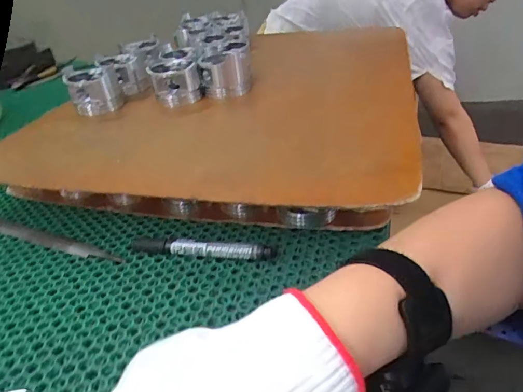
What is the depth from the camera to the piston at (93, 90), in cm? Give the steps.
Edges: (67, 90), (122, 90)
True span parallel to the image plane ≈ 8.0 cm
Span in the image = 122 - 67 = 55 px
Focal length ≈ 390 px
Depth = focal length · true span / span in the image = 390 · 8.0 / 55 = 56.7 cm
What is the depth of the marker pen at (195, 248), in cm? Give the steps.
Edges: (131, 244), (276, 253)
True span parallel to the image plane ≈ 14.3 cm
Span in the image = √((276 - 131)² + (253 - 244)²) = 145 px
Depth = focal length · true span / span in the image = 390 · 14.3 / 145 = 38.5 cm
